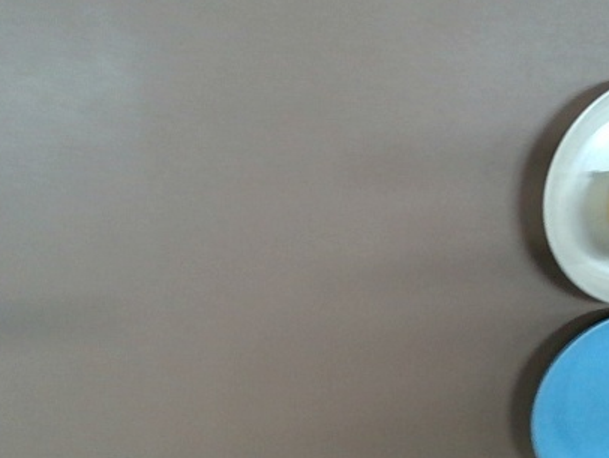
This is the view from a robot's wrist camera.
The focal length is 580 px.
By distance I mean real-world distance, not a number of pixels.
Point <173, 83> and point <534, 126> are 296 mm apart.
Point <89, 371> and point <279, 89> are 285 mm apart.
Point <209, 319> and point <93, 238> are 114 mm apart.
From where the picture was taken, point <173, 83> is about 465 mm away.
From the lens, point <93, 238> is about 480 mm away.
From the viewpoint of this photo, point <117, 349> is 496 mm away.
